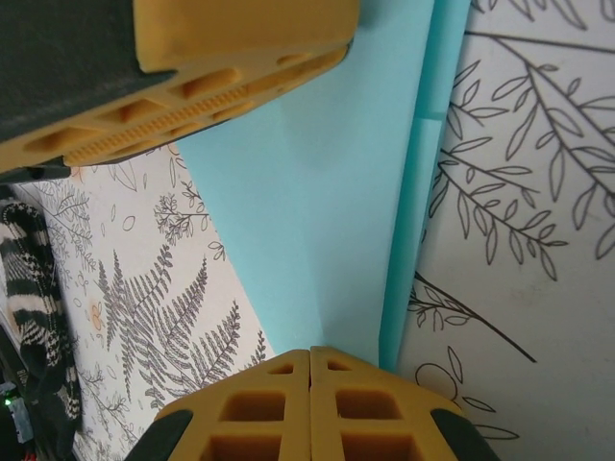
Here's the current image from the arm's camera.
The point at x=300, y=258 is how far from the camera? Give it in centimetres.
9.1 centimetres
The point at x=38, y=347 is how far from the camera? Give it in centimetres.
23.6 centimetres
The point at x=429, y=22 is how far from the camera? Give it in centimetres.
6.4 centimetres
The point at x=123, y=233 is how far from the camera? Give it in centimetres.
15.8 centimetres
